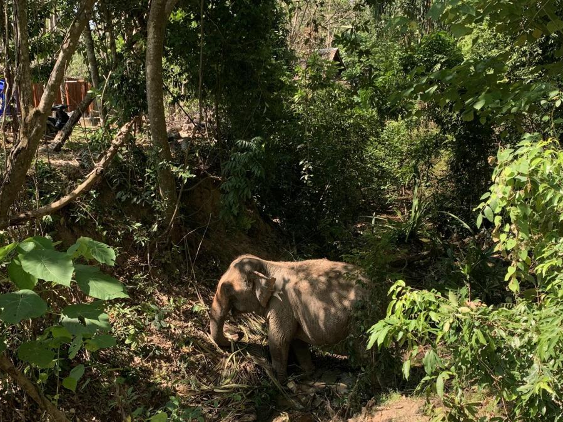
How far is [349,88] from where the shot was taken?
34.2ft

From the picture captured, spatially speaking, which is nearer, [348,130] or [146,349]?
[146,349]

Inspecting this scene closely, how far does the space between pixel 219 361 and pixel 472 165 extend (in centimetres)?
530

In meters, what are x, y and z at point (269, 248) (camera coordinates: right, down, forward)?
(-0.19, 0.61, 9.30)

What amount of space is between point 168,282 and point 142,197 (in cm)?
118

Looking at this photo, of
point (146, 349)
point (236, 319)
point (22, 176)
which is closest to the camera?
point (22, 176)

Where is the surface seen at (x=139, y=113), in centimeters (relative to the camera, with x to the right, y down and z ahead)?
(-201, -138, 807)

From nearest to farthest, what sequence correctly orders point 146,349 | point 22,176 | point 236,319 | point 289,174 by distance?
point 22,176, point 146,349, point 236,319, point 289,174

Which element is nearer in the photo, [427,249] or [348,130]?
[427,249]

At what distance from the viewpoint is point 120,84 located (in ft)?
25.9

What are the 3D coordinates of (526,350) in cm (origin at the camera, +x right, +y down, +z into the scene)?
(144, 82, 335)

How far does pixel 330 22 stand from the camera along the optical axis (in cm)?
2066

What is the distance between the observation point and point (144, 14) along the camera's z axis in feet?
26.5

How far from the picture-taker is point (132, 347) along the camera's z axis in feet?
20.5

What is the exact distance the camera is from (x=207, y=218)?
8.66m

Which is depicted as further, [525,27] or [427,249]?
[427,249]

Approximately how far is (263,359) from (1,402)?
300 centimetres

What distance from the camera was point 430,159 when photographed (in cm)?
997

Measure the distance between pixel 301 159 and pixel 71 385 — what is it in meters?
7.23

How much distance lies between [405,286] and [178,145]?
19.9 feet

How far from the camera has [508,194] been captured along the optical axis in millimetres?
3404

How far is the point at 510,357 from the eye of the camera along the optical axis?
3405mm

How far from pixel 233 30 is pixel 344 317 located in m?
4.34
